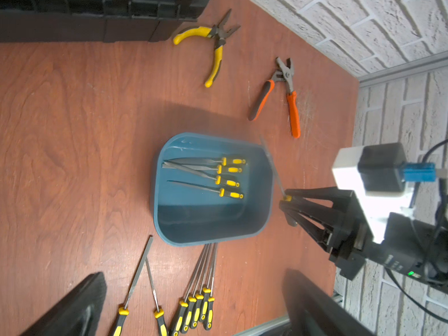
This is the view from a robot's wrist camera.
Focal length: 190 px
### Would you say the toolbox at pixel 197,218 is less than 130 mm from the gripper's fingertips?
no

